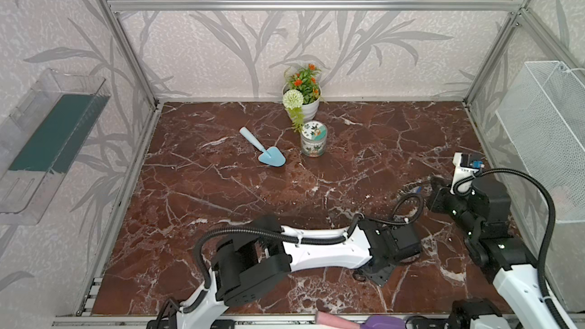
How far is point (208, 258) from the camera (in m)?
0.87
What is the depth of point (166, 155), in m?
1.09
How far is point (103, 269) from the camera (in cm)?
87.7
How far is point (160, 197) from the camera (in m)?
0.98
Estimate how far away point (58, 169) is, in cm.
61.6
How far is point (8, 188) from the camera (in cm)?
62.9
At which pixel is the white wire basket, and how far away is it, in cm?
(574, 172), 79.1 cm
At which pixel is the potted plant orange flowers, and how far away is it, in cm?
(302, 92), 106.0 cm
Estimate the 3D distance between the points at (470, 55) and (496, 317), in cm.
82.3
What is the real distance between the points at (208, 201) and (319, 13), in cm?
66.0
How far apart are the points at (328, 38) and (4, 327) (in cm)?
106.1
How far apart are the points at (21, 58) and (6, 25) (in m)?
0.07
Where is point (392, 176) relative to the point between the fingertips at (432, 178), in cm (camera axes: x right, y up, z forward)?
-3.5, -2.6, 21.8
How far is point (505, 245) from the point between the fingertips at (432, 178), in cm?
25.9
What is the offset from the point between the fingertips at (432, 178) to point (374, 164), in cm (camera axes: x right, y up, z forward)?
-8.5, 0.9, 24.8
